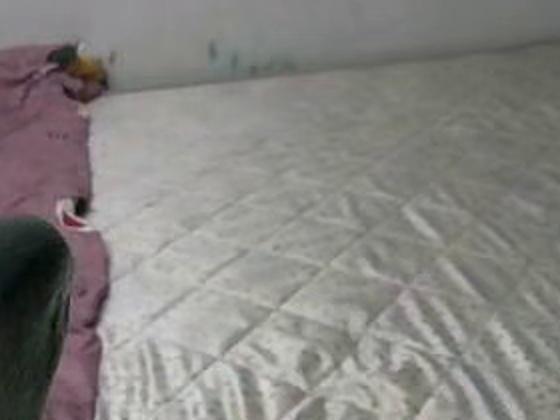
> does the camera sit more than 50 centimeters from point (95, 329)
Yes.
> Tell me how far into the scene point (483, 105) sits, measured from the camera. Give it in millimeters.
About 1306 millimeters.
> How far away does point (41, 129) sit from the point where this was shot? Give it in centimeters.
Its depth is about 123.8 centimeters.
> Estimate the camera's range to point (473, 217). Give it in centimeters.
Estimated at 95.7 centimeters.
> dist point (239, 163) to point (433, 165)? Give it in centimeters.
~26.5 centimeters
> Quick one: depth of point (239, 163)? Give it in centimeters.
Roughly 114.0 centimeters.
